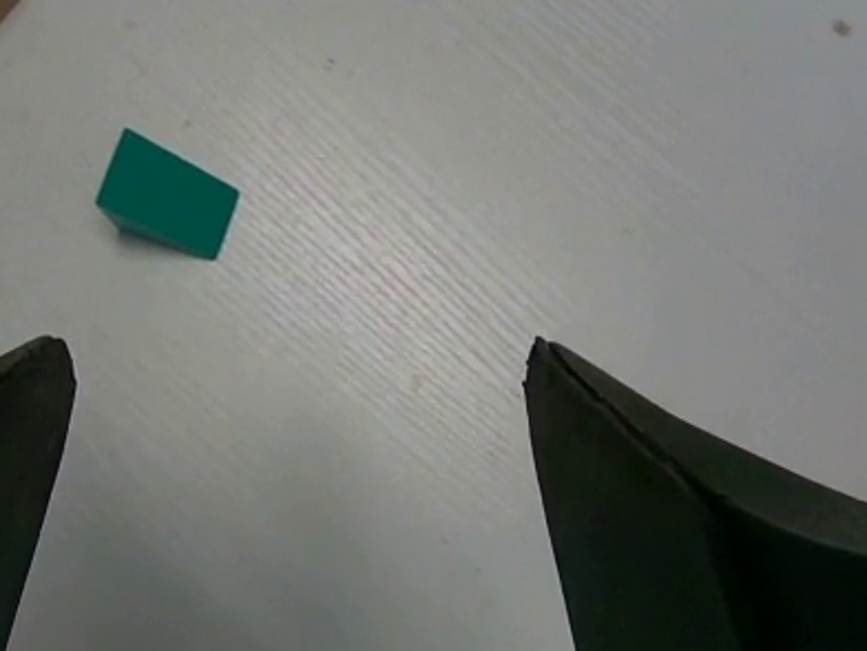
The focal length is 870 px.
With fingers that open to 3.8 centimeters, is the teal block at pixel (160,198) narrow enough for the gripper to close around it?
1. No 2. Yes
2
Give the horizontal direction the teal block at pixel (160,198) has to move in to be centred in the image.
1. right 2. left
1
